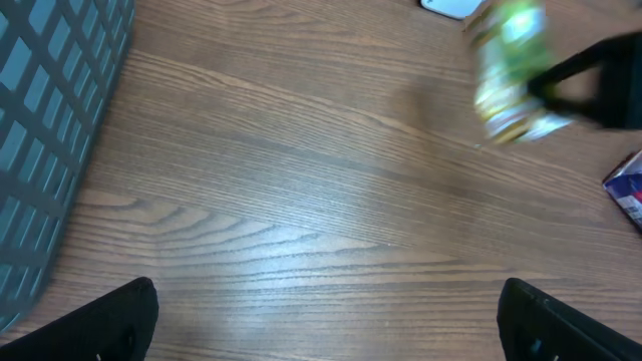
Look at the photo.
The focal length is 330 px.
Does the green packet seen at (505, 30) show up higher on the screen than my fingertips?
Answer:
Yes.
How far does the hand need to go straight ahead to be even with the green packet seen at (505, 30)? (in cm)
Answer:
~27.3 cm.
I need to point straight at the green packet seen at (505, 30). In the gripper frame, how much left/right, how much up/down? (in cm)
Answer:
17.6 cm to the right, 6.6 cm up.
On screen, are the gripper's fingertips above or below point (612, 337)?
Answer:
Above.
